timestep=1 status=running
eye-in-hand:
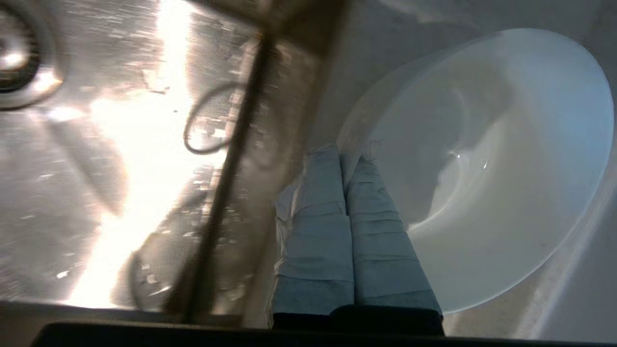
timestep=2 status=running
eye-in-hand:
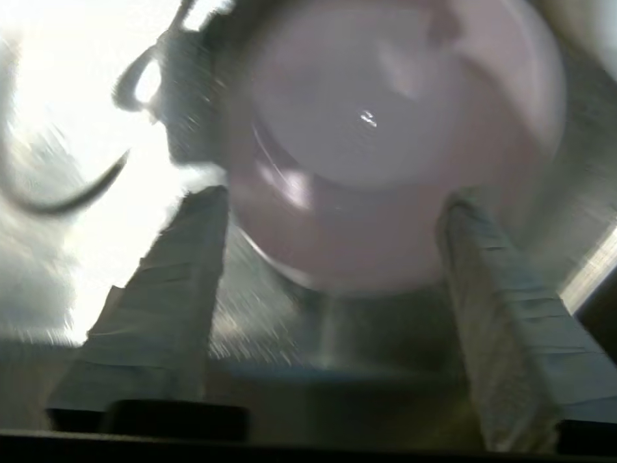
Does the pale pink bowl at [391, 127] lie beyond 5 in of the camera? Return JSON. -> {"result": true}
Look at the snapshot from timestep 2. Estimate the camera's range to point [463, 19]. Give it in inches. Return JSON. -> {"result_in": 6.5}
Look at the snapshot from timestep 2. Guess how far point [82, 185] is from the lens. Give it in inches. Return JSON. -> {"result_in": 6.9}
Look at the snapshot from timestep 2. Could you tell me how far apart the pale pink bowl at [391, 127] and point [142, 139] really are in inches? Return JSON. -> {"result_in": 4.2}
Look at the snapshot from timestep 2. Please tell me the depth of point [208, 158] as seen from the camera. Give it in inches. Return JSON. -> {"result_in": 7.0}
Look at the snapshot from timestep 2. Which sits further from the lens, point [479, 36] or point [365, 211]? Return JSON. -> {"result": "point [365, 211]"}
